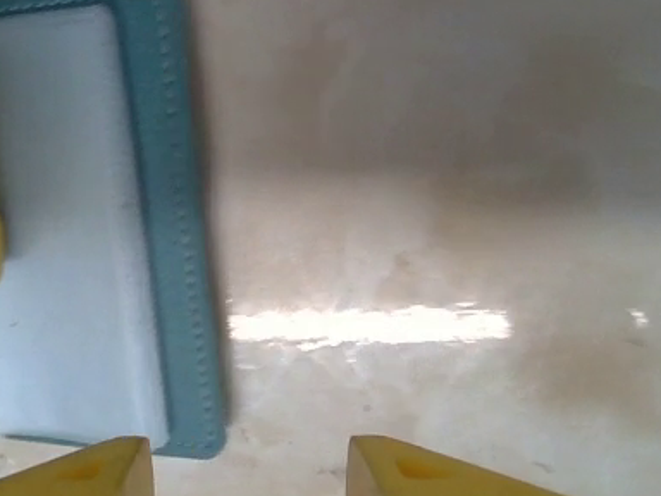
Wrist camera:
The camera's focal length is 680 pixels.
Distance of the spot at pixel (505, 426) from the lens (centimeters)? Reply in plain English.
=> Looking through the camera, the spot at pixel (505, 426) is about 15.3 centimeters away.
Tell me the distance from the viewpoint to the spot at pixel (422, 321). (in centimeters) Reply in plain English.
=> From where the picture was taken, the spot at pixel (422, 321) is about 14.6 centimeters away.
Distance of the spot at pixel (271, 157) relative to the spot at pixel (420, 398) (centimeters)? Reply in plain English.
=> Taking depth into account, the spot at pixel (420, 398) and the spot at pixel (271, 157) are 6.2 centimeters apart.
In this image, which is closer: the spot at pixel (534, 169) or the spot at pixel (556, 455)? Reply in plain English.
=> Comparing how far the spot at pixel (534, 169) and the spot at pixel (556, 455) are from the camera, the nearer is the spot at pixel (534, 169).
Calculate the distance from the spot at pixel (534, 169) to the spot at pixel (556, 455). (in centimeters) Reply in plain English.
=> Between the spot at pixel (534, 169) and the spot at pixel (556, 455), the distance is 6.3 centimeters.
What's the camera depth reading for the spot at pixel (420, 398) (centimeters)? Reply in plain English.
=> By my estimate, the spot at pixel (420, 398) is 15.2 centimeters from the camera.
